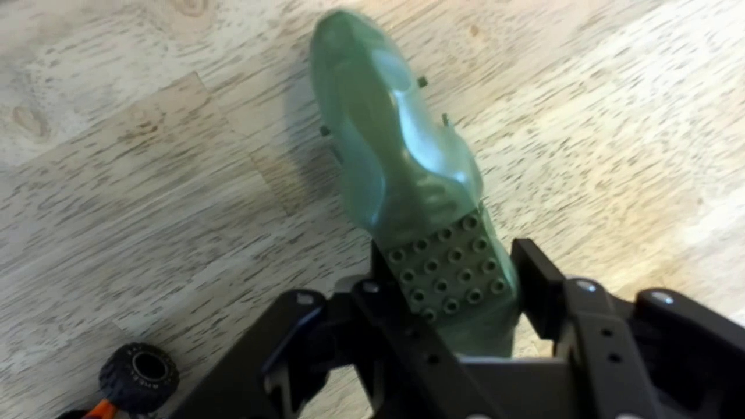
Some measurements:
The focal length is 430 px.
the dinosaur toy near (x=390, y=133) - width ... 0.042 metres
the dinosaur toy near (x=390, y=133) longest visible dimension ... 0.116 metres
